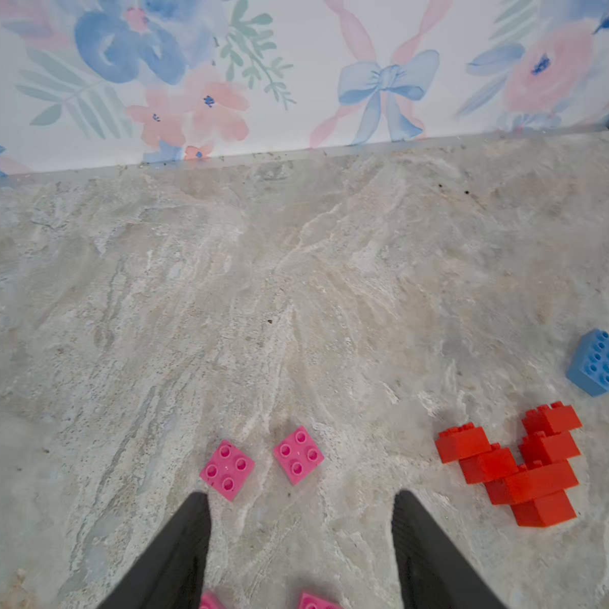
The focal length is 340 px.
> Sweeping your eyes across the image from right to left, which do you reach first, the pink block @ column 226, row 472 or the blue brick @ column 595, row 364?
The blue brick
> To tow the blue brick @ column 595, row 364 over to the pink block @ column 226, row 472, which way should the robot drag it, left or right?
Left
